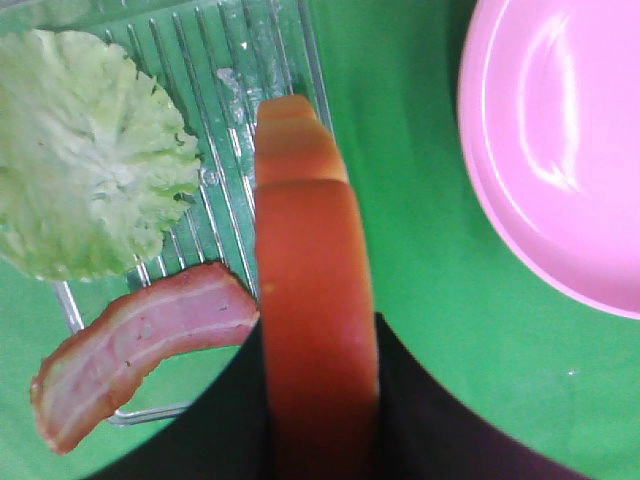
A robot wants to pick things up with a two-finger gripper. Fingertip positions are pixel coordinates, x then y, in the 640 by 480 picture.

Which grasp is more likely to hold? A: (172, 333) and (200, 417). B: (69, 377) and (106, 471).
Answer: A

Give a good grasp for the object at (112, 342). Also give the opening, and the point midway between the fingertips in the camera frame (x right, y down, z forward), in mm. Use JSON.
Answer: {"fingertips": [[40, 301], [131, 449]], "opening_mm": 81, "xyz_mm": [-103, 72, 223]}

